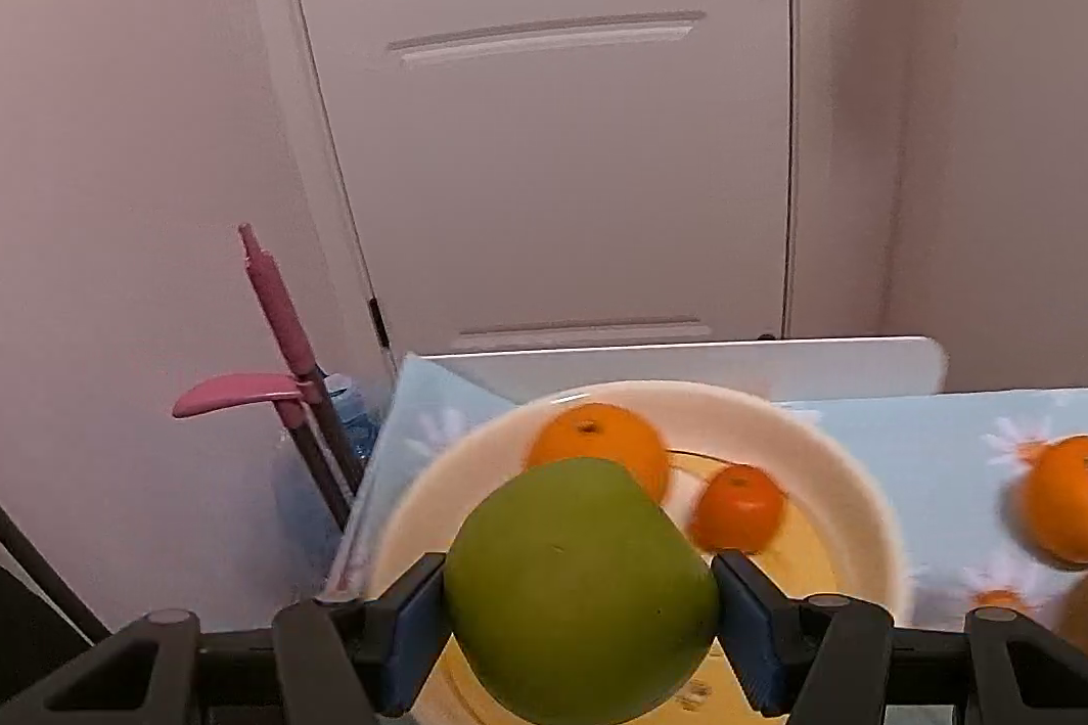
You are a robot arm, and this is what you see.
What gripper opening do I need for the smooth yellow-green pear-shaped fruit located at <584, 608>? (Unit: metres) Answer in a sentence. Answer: The smooth yellow-green pear-shaped fruit located at <584, 608> is approximately 0.044 m in width.
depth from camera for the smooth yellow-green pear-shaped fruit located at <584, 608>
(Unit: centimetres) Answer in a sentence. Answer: The distance between the lens and the smooth yellow-green pear-shaped fruit located at <584, 608> is 11.9 cm.
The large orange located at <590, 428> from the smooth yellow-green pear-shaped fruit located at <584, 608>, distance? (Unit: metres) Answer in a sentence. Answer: distance from the large orange located at <590, 428> to the smooth yellow-green pear-shaped fruit located at <584, 608> is roughly 0.186 m
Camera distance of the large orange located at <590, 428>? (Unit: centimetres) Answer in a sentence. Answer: In camera coordinates, the large orange located at <590, 428> has a depth of 30.4 cm.
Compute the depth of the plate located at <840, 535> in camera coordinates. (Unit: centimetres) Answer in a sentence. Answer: In camera coordinates, the plate located at <840, 535> has a depth of 29.9 cm.
